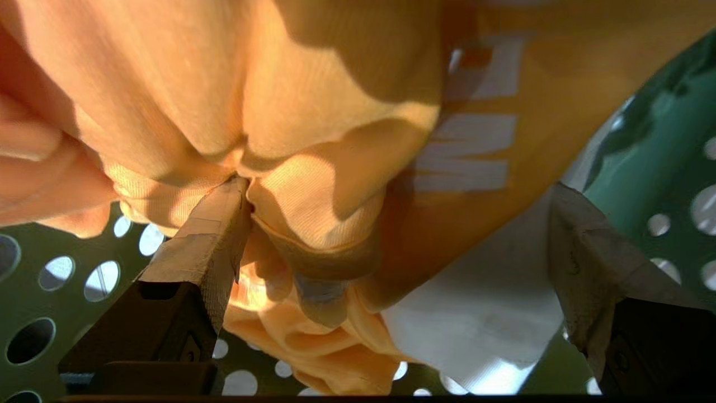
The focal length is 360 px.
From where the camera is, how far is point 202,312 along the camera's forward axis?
8.0cm

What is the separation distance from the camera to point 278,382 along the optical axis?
172 mm

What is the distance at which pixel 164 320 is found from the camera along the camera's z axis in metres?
0.07

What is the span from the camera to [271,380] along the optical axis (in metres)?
0.17

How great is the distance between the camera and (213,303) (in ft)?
0.28

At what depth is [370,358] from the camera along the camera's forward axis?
0.474 ft

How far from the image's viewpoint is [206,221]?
92 millimetres
